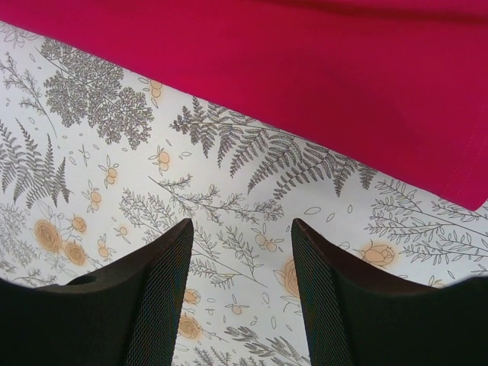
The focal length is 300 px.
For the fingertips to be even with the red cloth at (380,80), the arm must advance 3.3 inches.
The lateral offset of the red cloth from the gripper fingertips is 3.3 inches to the right.
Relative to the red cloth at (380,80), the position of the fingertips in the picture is lower.
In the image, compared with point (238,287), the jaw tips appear higher.
